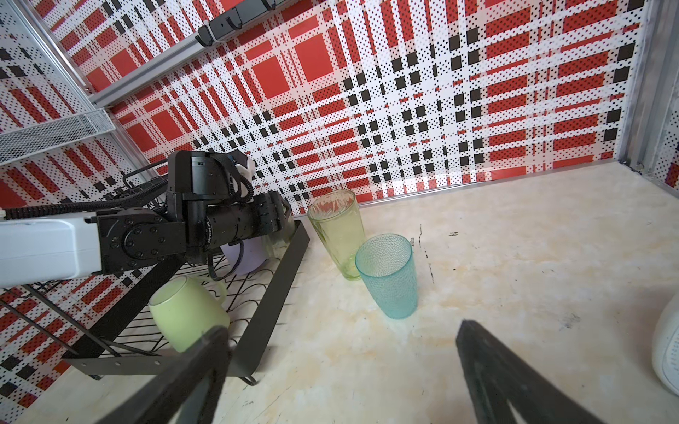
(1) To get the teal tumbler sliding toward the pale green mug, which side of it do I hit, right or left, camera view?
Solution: Right
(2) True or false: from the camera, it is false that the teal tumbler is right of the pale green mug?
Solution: False
